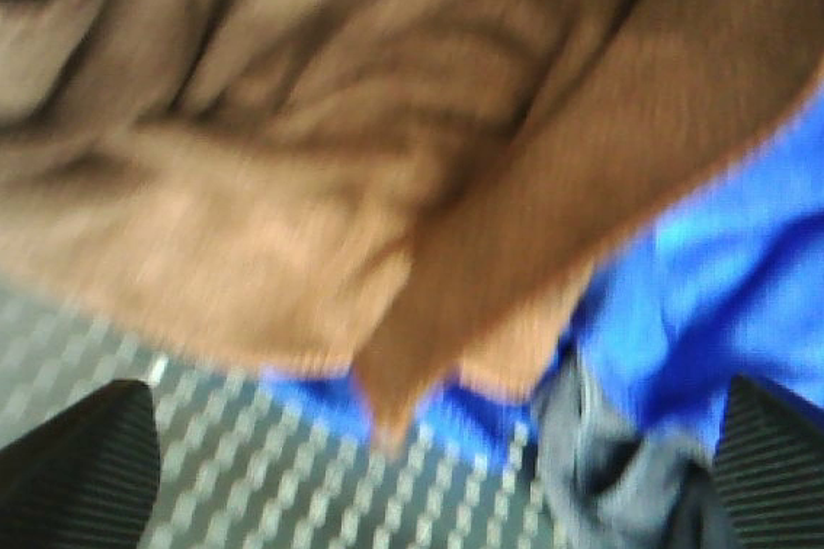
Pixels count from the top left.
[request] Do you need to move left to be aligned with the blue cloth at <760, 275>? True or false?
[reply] False
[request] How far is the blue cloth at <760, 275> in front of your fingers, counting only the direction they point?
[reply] 6.0 cm
